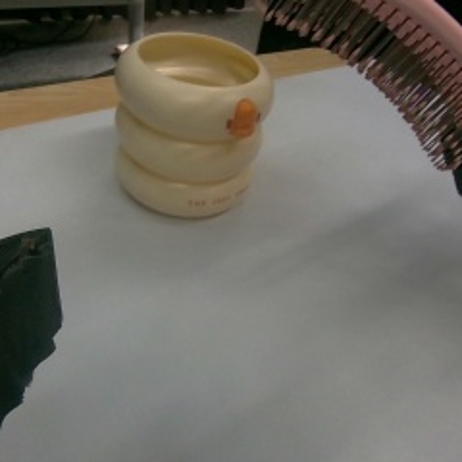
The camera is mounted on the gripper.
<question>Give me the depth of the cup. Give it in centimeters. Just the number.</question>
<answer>24.0</answer>
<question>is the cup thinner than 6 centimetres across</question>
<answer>nope</answer>
